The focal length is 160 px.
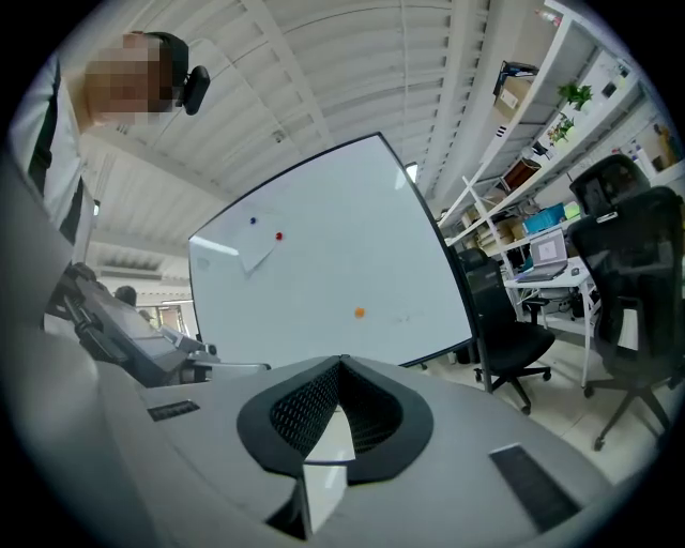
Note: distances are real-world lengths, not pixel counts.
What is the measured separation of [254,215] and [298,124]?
1.472 m

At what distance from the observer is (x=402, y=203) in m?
0.539

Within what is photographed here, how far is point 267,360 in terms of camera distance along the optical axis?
57.6 centimetres

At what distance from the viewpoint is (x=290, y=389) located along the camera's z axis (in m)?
0.068

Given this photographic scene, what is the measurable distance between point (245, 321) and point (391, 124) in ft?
8.399

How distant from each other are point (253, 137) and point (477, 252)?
247.5 cm

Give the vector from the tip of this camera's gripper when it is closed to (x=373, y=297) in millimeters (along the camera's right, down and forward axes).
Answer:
(106, 31, 421)

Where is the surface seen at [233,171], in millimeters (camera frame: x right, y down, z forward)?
(-1328, -1220, 1551)

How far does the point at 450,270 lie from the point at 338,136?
2.056m

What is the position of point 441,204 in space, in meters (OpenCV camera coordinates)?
(2.496, -1.704, 3.552)

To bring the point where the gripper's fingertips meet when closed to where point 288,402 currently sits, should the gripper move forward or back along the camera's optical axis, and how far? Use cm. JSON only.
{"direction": "back", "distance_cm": 4.5}

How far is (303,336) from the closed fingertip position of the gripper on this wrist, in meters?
0.506

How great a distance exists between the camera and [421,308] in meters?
0.494

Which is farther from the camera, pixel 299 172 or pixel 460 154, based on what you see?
pixel 460 154

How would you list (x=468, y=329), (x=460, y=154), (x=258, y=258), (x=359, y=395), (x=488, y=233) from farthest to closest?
1. (x=460, y=154)
2. (x=488, y=233)
3. (x=258, y=258)
4. (x=468, y=329)
5. (x=359, y=395)

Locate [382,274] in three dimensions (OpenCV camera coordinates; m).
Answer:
(0.132, 0.009, 0.529)

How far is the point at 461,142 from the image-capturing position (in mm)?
1882

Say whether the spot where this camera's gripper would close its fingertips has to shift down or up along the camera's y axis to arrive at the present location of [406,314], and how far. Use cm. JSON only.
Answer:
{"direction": "down", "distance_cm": 8.6}

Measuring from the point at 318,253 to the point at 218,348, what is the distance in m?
0.684

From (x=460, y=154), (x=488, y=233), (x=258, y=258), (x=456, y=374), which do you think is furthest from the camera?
(x=460, y=154)

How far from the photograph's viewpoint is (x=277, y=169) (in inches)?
71.58

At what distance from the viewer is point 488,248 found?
1867 millimetres

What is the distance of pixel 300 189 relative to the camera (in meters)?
0.625

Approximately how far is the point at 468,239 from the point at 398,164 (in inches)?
103.15

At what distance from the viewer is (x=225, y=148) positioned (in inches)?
47.92

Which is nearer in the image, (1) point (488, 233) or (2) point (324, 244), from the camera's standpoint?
(2) point (324, 244)

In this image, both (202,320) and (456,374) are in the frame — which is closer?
(202,320)
